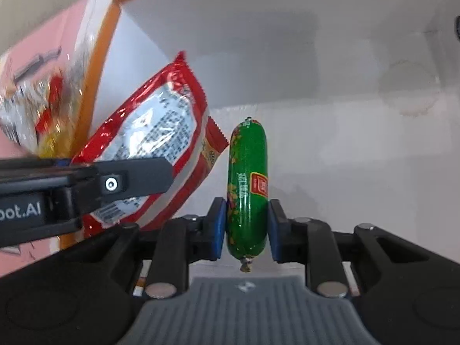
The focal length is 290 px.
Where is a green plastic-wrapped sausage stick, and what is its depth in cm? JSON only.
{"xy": [246, 223], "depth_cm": 13.0}
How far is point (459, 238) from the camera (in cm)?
19.0
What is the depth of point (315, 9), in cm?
24.1
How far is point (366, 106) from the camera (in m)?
0.250
